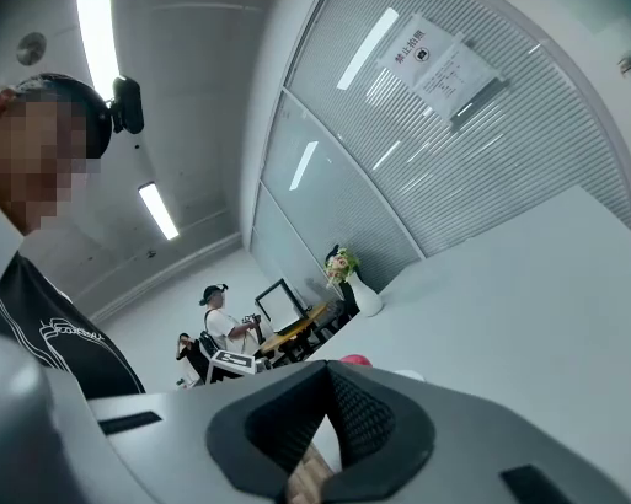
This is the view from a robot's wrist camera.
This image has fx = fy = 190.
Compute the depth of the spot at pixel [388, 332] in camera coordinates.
About 0.53 metres
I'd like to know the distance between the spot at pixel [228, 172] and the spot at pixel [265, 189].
About 1.28 metres
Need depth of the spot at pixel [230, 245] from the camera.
About 4.29 metres
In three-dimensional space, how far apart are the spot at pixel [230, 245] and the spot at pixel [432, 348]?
About 4.59 metres
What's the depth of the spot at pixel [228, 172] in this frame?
About 3.00 metres
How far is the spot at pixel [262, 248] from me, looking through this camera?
About 3.37 metres
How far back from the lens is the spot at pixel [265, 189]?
About 2.27 metres
